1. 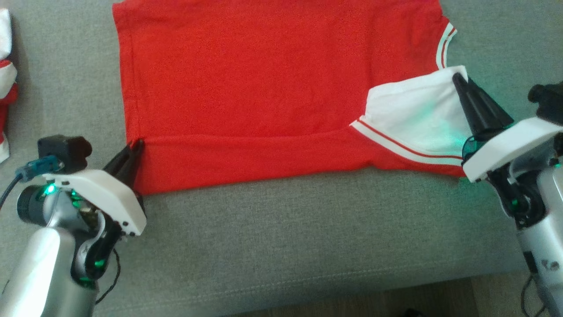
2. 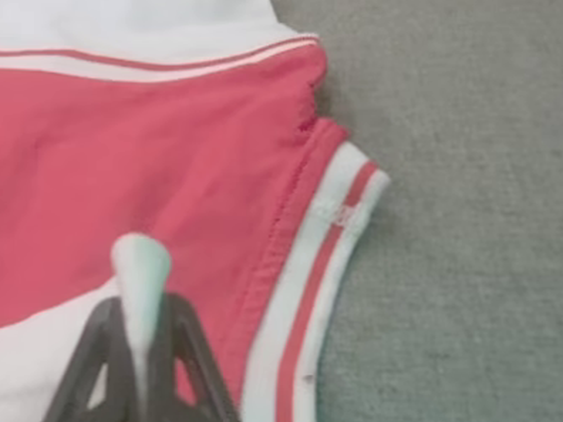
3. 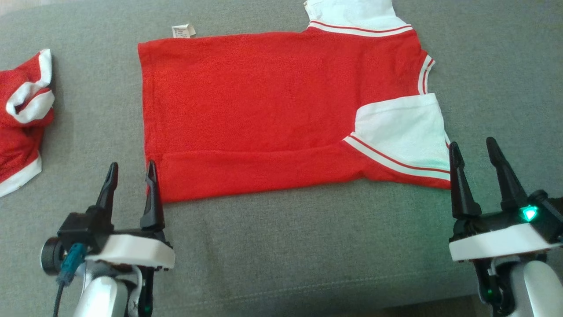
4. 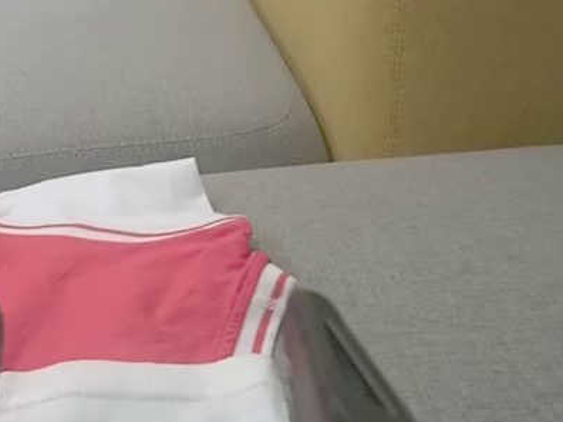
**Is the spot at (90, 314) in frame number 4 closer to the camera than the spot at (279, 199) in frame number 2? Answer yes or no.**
no

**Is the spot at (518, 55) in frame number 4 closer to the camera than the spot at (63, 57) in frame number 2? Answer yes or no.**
no

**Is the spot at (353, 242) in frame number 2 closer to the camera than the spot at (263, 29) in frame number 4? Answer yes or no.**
yes

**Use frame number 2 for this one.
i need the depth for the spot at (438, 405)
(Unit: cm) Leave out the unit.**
16.2

